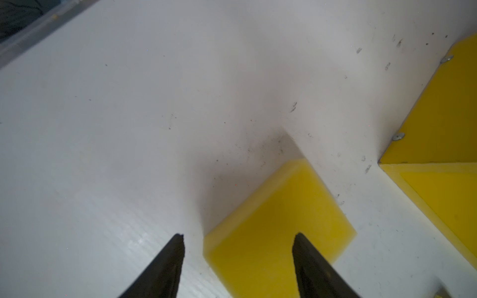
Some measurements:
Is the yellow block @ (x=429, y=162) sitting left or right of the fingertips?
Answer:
Right.
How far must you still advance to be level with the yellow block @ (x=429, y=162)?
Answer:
51 millimeters.
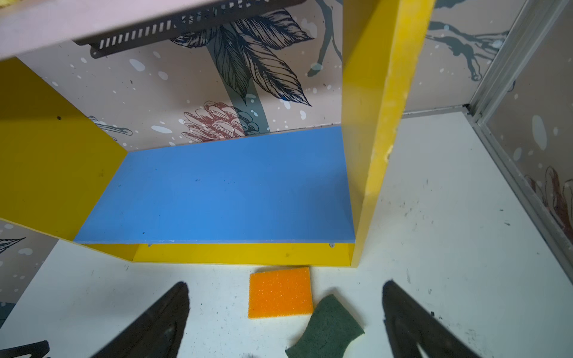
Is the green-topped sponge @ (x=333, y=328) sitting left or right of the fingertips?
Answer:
Right.
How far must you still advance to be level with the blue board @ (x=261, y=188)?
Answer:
230 millimeters.
